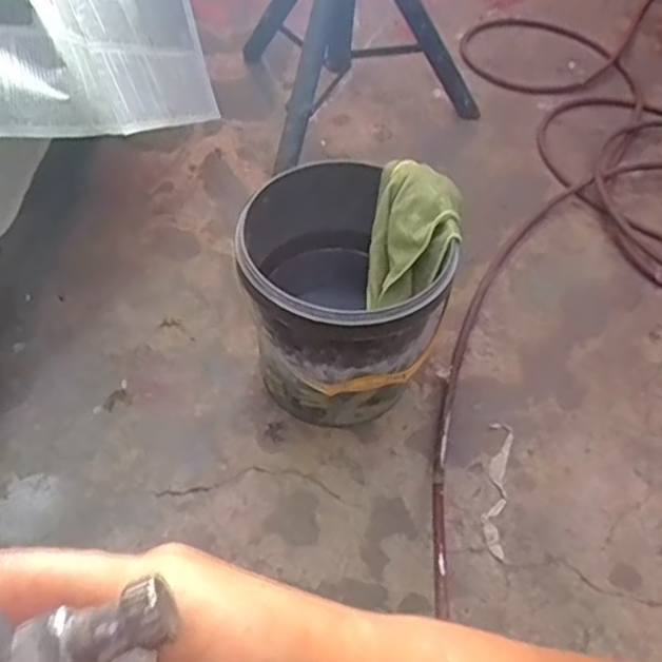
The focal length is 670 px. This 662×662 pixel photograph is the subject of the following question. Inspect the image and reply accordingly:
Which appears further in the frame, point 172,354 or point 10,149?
point 172,354

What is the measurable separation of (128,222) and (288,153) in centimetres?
26.8

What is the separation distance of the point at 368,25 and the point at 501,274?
673 mm

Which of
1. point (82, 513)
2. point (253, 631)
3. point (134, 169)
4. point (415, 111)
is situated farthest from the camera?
point (415, 111)

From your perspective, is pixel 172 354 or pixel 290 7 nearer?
pixel 172 354

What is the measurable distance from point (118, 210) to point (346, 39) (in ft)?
1.45

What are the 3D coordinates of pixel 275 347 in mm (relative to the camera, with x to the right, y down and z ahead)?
(-60, 18, 731)

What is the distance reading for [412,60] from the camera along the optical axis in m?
1.27

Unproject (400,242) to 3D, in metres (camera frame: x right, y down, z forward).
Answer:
(0.077, -0.098, 0.745)

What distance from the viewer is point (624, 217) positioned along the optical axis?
3.573ft

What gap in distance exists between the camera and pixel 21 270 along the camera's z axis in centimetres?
92.5

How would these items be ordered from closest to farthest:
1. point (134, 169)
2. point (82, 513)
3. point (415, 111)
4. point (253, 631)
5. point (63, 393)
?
point (253, 631) → point (82, 513) → point (63, 393) → point (134, 169) → point (415, 111)

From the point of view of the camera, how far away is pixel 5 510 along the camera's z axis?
743mm

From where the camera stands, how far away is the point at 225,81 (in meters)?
1.27

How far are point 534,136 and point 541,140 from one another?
0.057ft

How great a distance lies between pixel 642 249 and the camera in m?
1.06

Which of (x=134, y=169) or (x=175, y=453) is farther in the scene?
(x=134, y=169)

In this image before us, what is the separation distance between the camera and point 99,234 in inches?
39.57

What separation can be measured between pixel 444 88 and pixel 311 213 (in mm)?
555

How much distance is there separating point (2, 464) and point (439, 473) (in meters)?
0.50

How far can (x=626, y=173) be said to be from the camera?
45.09 inches

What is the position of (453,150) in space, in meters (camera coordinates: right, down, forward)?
(0.223, -0.329, 1.221)

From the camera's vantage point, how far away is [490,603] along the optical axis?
715mm
